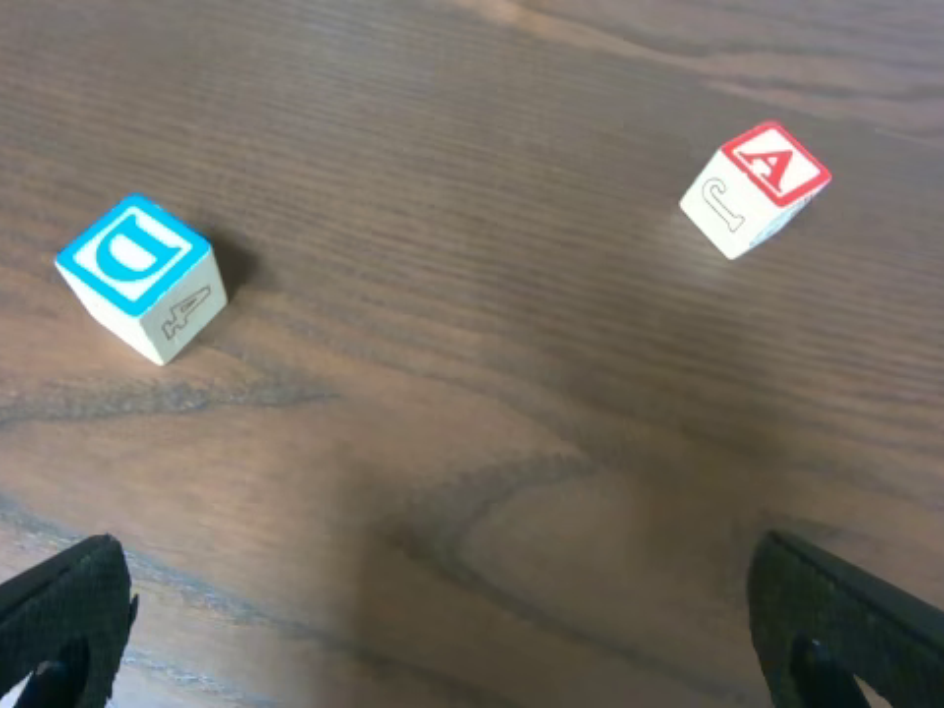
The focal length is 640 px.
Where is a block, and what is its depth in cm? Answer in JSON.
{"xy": [140, 272], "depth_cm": 16.5}
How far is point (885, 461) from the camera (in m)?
0.202
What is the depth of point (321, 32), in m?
0.253
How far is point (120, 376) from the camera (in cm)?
18.3
